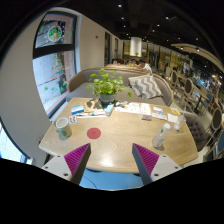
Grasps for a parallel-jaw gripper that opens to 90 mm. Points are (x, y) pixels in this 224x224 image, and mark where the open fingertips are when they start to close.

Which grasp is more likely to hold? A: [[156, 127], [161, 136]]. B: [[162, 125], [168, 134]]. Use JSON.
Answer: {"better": "B", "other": "misses"}

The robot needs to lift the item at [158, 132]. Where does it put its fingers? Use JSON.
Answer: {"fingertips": [[161, 124], [167, 136]]}

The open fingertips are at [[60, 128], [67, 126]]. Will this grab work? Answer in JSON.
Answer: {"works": false, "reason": "too_narrow"}

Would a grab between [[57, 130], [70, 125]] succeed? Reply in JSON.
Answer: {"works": true}

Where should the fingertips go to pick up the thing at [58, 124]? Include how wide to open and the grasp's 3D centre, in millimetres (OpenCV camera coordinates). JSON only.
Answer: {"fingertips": [[57, 129], [70, 124]], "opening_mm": 90, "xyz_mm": [-286, 93, 456]}

